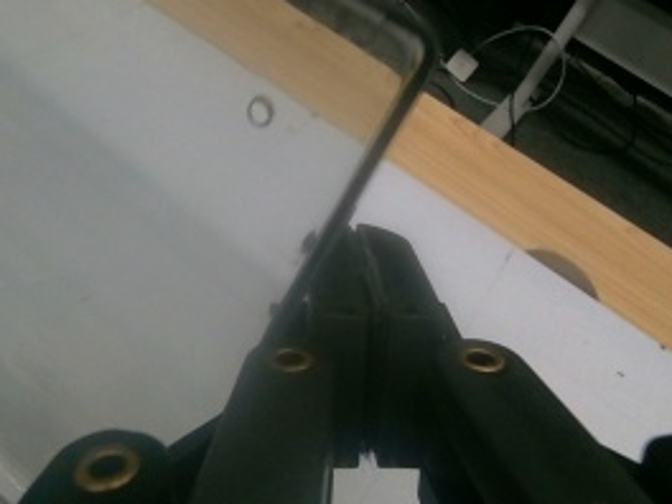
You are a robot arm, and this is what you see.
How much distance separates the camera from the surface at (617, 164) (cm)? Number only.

153

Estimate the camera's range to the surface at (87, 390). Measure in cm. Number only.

18

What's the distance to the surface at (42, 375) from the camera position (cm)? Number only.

18

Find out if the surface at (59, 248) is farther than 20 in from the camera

No.

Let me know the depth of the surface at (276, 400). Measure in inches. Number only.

3

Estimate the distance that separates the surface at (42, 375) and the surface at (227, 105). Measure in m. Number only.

0.16

